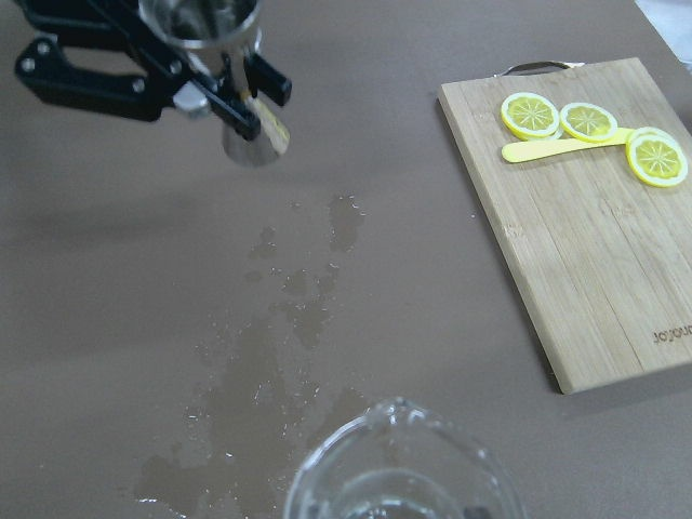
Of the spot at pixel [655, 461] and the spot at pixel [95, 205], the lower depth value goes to the spot at pixel [655, 461].
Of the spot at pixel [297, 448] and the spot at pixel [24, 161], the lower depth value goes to the spot at pixel [297, 448].
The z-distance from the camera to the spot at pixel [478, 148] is forty-nine centimetres.
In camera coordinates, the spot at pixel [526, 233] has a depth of forty-five centimetres.
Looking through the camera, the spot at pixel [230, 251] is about forty-four centimetres away.
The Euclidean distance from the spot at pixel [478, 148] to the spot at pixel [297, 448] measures thirty-two centimetres.
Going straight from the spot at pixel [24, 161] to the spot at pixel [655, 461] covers sixty centimetres.
